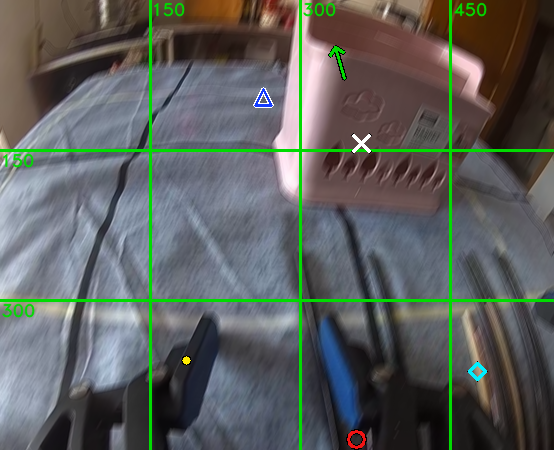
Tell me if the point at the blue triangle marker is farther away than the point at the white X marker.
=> yes
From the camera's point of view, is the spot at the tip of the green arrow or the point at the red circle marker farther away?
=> the spot at the tip of the green arrow
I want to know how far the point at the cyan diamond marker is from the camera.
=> about 0.115 m
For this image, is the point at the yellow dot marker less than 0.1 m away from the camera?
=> yes
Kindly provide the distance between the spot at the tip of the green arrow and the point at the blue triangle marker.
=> about 0.176 m
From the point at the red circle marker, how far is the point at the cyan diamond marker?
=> about 0.093 m
